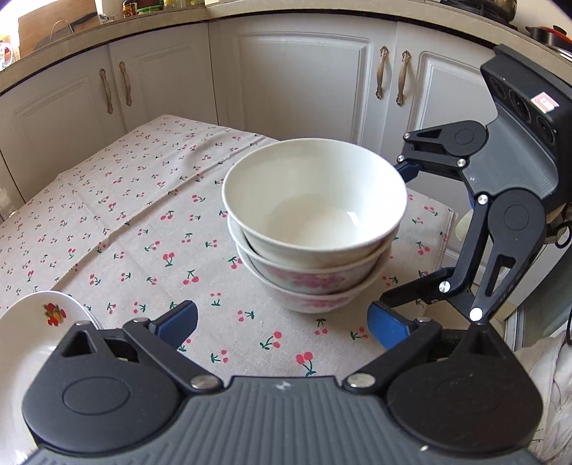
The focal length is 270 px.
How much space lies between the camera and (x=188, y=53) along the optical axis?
0.691 m

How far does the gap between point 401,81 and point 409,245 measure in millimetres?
472

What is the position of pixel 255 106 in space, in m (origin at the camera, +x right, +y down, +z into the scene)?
(-0.095, -0.457, 0.827)

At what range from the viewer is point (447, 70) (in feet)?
1.375

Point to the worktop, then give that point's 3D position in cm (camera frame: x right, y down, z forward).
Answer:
(118,222), at (-19.8, -2.2, 27.6)

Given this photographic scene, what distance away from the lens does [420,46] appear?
42.0cm

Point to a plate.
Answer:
[32, 322]

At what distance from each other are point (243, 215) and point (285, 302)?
6.2 cm

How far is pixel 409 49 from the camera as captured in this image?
441mm

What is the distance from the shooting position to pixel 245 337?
0.184m

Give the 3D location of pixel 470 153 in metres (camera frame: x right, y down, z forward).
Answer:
(0.139, -0.065, 0.155)

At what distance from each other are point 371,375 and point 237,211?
12.2 centimetres

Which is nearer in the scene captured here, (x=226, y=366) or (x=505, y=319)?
(x=226, y=366)

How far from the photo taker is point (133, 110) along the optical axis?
0.645 m

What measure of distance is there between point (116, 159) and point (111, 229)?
0.202 meters

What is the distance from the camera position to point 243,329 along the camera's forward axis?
187 millimetres

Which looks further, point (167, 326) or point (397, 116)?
point (397, 116)

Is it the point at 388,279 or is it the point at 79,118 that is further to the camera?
the point at 79,118

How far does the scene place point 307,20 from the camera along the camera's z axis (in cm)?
52.7
